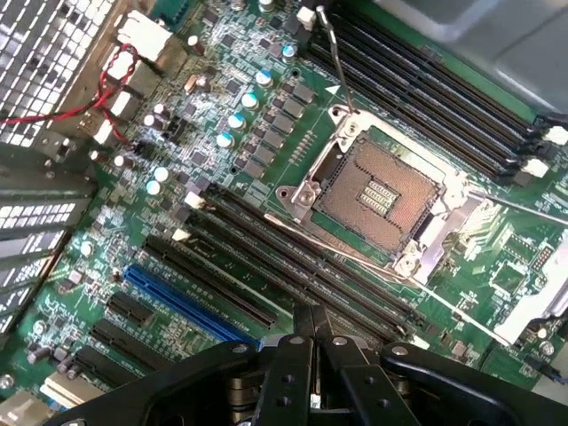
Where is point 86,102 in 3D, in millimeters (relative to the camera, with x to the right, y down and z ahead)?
(-106, -62, 186)

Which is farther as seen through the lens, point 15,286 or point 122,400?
point 15,286

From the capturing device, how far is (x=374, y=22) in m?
0.197

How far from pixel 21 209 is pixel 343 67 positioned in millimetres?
179

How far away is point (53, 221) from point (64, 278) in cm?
4.5

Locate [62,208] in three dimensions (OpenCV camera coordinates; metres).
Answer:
(-0.120, -0.005, 0.188)

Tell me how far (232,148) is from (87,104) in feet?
0.261

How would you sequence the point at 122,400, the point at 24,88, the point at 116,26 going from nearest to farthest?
the point at 122,400
the point at 24,88
the point at 116,26

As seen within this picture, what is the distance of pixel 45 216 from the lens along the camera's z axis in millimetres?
178

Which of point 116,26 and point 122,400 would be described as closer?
point 122,400

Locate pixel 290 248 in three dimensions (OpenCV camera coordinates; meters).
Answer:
(0.004, 0.019, 0.207)

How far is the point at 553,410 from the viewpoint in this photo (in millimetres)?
76

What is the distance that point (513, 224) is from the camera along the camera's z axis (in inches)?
7.99

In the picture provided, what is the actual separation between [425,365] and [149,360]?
6.73 inches

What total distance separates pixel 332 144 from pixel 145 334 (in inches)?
6.37

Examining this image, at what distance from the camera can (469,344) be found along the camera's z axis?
20.8cm

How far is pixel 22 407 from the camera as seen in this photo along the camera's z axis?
20.5 centimetres

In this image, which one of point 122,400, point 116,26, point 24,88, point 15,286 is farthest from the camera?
point 15,286

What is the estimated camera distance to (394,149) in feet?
0.667

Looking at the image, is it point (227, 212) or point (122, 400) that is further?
point (227, 212)

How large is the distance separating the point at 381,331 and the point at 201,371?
0.467 feet

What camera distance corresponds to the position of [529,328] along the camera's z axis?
191 millimetres

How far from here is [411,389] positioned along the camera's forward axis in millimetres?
99
